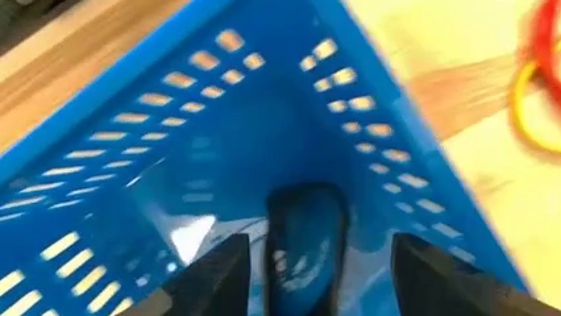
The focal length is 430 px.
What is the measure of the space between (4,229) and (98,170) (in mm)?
27

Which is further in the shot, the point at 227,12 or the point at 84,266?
the point at 84,266

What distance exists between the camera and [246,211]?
0.14 meters

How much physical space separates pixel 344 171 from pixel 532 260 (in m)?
0.07

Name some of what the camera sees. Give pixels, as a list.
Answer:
- black rubber band (302, 262)

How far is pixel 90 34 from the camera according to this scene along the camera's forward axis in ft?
0.44

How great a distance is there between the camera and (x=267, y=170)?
0.14 metres

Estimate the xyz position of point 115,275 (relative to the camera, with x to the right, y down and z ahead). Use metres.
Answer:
(-0.055, 0.039, 0.140)

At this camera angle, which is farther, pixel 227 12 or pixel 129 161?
pixel 129 161

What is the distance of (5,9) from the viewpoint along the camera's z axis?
0.346 feet

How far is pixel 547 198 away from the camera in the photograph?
136mm

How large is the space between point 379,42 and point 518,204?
0.227 feet

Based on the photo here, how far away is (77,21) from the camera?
13.3 centimetres

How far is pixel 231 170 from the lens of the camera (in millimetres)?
137

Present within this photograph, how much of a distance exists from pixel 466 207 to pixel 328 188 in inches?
2.07

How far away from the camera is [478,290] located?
72mm

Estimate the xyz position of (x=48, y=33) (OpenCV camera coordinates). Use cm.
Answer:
(-7.2, -3.8, 13.4)
